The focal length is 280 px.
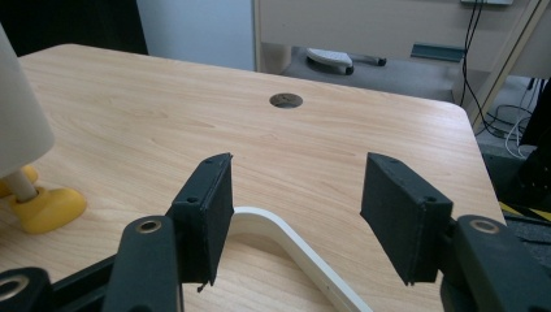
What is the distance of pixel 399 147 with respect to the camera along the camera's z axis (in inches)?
12.97

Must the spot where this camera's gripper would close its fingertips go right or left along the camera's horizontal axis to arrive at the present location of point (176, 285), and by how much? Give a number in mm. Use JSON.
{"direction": "left", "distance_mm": 26}

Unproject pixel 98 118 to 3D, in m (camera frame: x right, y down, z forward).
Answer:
(-0.235, -0.049, 0.373)

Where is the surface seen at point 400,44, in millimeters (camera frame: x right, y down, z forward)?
(579, -508, 1288)

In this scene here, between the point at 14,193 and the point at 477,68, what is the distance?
5.027 feet

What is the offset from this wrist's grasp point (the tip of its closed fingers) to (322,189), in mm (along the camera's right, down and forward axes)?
(38, 26, 162)

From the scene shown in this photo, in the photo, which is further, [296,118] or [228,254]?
[296,118]

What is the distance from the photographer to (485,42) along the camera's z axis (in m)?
1.152

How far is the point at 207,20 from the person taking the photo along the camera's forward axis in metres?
1.555

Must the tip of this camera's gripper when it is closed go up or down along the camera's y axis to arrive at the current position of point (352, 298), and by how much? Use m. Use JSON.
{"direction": "down", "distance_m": 0.079}

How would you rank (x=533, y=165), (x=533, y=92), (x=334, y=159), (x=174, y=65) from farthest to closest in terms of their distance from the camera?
1. (x=533, y=92)
2. (x=533, y=165)
3. (x=174, y=65)
4. (x=334, y=159)

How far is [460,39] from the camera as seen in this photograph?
1181 mm

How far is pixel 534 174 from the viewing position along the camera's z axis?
107.1 centimetres

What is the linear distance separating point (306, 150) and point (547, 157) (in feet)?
3.881

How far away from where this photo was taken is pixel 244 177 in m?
0.286

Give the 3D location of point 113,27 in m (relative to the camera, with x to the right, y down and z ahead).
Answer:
(-0.843, -0.669, 1.468)

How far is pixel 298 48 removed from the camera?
2266 millimetres

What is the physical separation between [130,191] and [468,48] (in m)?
1.414

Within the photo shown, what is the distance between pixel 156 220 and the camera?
0.067 m

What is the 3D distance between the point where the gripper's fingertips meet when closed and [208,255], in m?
0.051

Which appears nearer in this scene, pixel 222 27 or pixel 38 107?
pixel 38 107

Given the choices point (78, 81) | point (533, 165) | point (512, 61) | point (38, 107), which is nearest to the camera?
point (38, 107)

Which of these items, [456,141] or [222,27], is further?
[222,27]

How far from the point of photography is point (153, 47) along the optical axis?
1.799 m

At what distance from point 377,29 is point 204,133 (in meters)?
1.222

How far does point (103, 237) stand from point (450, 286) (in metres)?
0.245

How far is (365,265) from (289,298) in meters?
0.063
